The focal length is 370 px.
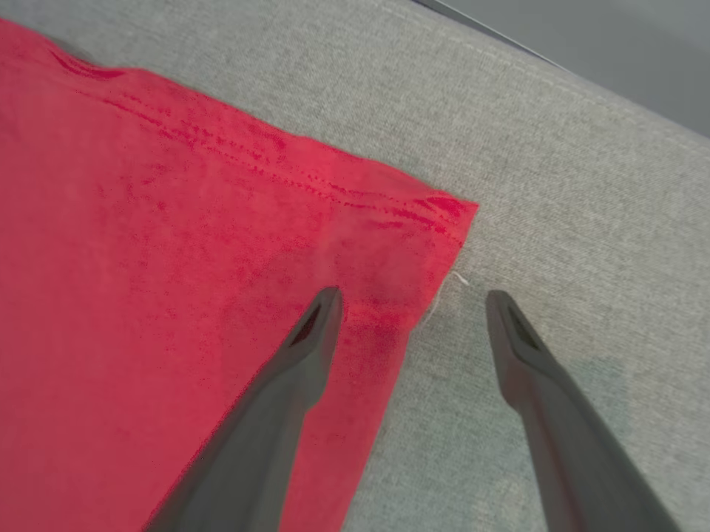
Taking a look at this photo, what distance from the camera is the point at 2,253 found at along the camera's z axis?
0.464 ft

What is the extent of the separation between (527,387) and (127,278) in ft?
0.45

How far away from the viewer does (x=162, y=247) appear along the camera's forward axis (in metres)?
0.14

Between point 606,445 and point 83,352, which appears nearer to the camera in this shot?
point 606,445

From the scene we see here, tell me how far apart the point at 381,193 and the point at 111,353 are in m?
0.11

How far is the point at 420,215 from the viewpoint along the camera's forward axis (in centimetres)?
13.1

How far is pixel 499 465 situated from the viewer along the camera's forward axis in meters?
0.14

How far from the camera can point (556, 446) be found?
6.1 cm

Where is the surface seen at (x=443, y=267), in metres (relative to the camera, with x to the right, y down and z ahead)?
(0.033, 0.000, 0.136)

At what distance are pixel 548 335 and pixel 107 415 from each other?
16.5 centimetres

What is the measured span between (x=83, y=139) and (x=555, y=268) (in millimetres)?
178

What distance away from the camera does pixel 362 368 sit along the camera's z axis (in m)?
0.14

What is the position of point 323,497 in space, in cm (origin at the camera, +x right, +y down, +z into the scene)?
(-1.2, 8.7, 13.9)

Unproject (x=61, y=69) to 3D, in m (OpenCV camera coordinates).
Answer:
(-0.106, -0.071, 0.138)

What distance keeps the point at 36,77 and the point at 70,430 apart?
129 mm

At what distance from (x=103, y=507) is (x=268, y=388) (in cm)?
11.6

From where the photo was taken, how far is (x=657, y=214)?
0.441ft

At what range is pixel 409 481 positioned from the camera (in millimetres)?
137

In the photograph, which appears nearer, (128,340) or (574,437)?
(574,437)

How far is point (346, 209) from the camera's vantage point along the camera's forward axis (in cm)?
13.5
